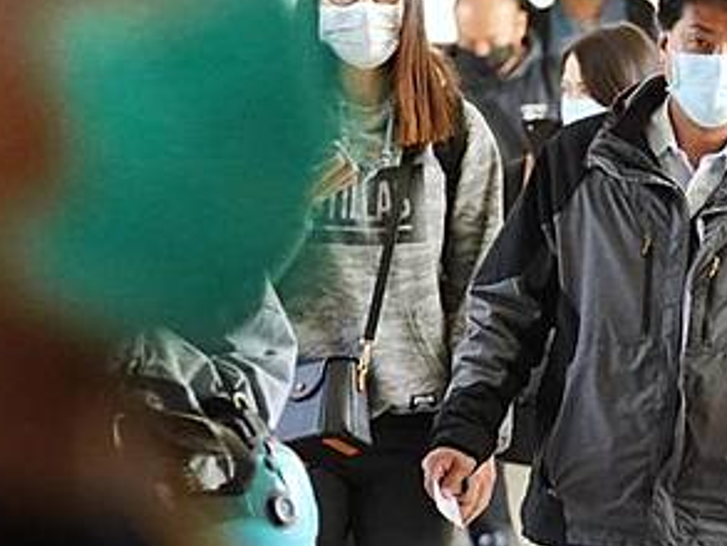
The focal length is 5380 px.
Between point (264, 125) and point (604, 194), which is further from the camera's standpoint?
point (604, 194)

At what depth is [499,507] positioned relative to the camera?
55.3ft

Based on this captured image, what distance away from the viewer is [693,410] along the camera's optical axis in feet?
27.5

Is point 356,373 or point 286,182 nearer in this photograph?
point 286,182

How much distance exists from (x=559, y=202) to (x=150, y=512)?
759 centimetres

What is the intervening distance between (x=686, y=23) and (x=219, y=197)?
793 cm

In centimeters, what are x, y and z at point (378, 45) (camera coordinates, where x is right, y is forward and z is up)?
(3, 975, 41)

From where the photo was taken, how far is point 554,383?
8.74 meters

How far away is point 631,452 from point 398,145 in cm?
156

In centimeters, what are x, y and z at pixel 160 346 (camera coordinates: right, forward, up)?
(-4, 116, -2)

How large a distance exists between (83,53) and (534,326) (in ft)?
25.3

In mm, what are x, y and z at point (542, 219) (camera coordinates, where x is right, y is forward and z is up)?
(292, 8783, 87)

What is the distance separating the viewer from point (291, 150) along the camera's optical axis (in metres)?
1.12

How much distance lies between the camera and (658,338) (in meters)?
8.44

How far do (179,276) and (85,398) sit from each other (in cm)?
4

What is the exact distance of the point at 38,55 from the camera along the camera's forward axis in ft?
3.45

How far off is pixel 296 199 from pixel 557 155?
7.55m

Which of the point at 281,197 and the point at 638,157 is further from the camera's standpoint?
the point at 638,157

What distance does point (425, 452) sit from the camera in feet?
31.8

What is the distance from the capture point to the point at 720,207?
8474 millimetres

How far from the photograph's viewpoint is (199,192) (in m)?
1.09
